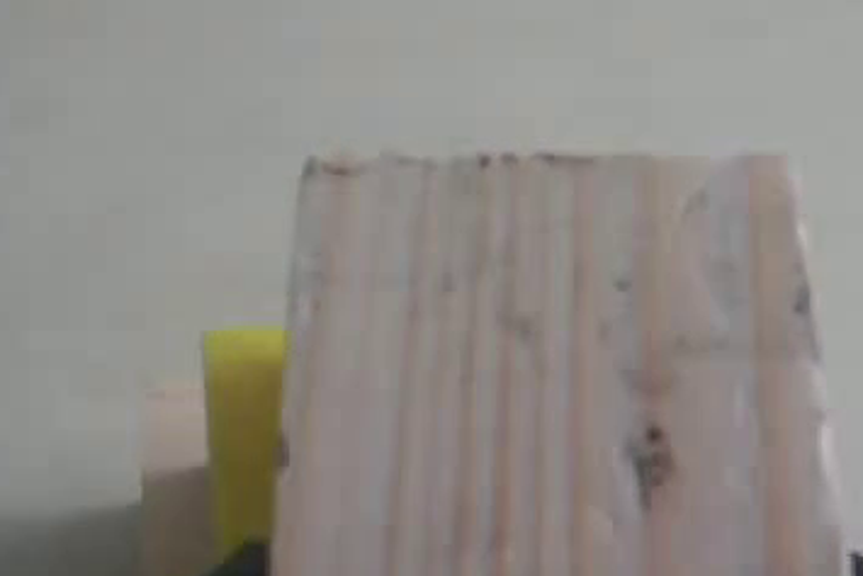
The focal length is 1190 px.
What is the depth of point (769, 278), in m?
0.104
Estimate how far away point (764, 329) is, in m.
0.103
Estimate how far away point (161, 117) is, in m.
0.323
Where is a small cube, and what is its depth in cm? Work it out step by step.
Location: (557, 521)
Opposite edges: (283, 444), (830, 444)
Size in the image = 830 − 283 = 547 px
True size ≈ 4.5 cm
Depth = focal length × true size / size in the image = 1190 × 4.5 / 547 = 9.8 cm
